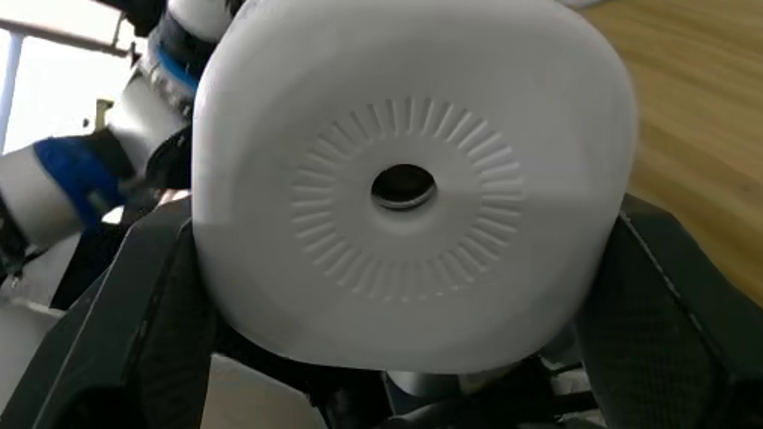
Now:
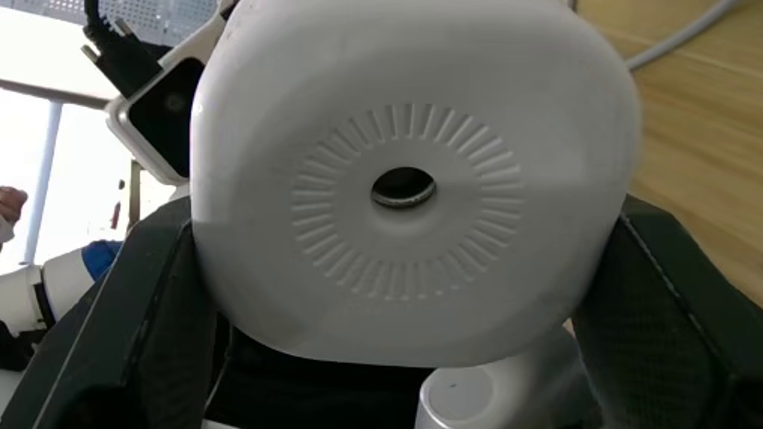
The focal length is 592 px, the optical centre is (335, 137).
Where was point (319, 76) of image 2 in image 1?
moved
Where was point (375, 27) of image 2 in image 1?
moved
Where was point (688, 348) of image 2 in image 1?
on the gripper
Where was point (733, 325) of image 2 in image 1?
on the gripper
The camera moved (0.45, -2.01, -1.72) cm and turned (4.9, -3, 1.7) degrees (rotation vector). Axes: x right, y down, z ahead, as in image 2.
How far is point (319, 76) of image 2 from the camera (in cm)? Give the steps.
In image 1: it moved, so can't triangulate
Depth by eye ≈ 6.8 cm
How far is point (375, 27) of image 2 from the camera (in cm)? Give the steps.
In image 1: it moved, so can't triangulate
Depth by eye ≈ 6.7 cm
